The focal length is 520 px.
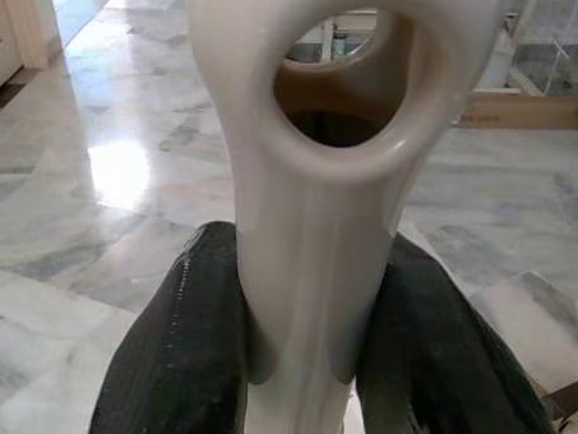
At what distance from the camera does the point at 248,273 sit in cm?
7.3

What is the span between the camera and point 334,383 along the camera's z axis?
0.289 feet

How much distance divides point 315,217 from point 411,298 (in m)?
0.02

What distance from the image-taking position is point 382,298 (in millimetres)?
80

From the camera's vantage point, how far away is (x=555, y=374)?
40.95 inches

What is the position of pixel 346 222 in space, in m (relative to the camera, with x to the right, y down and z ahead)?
(0.007, 0.001, 0.063)

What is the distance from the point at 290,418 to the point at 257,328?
2.9 cm

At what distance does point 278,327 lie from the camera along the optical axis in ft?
0.24

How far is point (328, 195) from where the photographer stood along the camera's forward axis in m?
0.06

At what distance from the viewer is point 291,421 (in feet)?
0.32

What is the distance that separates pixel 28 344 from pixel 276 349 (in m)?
1.13

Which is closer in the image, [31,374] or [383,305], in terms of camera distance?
[383,305]

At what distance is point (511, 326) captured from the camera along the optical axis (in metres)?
1.14

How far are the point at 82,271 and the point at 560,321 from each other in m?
1.08

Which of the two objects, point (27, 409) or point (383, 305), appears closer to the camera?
point (383, 305)

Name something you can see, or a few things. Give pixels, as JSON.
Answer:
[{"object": "cream broom handle", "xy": [332, 157]}]

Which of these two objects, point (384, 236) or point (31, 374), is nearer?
point (384, 236)

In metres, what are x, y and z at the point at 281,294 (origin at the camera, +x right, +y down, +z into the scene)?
(-0.001, 0.010, 0.070)
